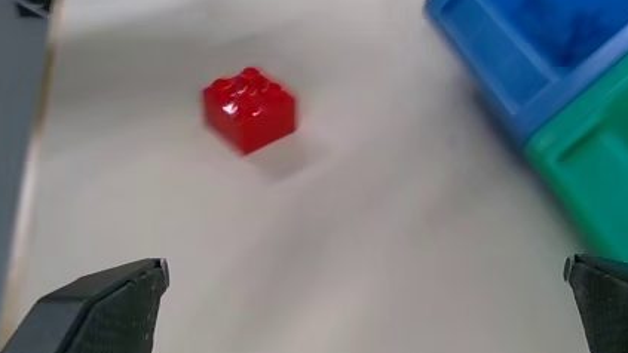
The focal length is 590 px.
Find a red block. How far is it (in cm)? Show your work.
Position in the image: (250, 107)
Endpoints: (211, 127), (286, 91)
Size in the image = √((286 - 211)² + (127 - 91)²) = 83 px
True size ≈ 3.8 cm
Depth = focal length · true size / size in the image = 590 · 3.8 / 83 = 27.0 cm
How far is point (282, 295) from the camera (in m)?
0.209
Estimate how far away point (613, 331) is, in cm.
8.7
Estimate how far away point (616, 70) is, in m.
0.211
